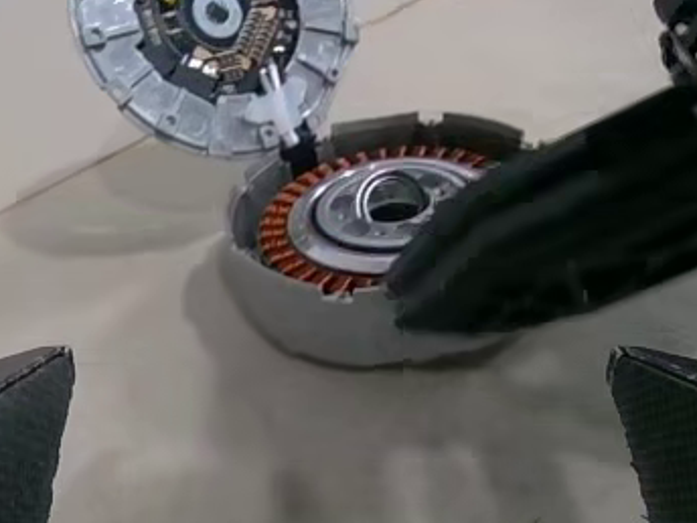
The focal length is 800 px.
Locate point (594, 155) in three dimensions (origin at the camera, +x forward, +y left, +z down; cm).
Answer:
(15.2, -4.5, -1.9)

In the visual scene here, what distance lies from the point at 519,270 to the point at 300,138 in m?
0.103

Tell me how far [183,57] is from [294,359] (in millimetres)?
91

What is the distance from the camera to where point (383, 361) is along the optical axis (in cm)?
21.1

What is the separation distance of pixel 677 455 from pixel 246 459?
128mm

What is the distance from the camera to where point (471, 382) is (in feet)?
0.692

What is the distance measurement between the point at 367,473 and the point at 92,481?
7.1cm

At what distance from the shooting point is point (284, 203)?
0.232 meters

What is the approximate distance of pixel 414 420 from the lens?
204mm

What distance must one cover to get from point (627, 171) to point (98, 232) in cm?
20.4

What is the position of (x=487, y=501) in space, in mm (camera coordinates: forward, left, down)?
(183, -32, 55)

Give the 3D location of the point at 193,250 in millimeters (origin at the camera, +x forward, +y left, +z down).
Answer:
(272, 54, -4)

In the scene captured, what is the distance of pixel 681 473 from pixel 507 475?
10.1 centimetres

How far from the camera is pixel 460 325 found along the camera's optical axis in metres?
0.170

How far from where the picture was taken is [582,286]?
15.4cm

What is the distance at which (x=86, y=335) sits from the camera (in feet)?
0.797

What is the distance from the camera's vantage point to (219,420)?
0.210 metres

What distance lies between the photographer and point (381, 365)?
218mm
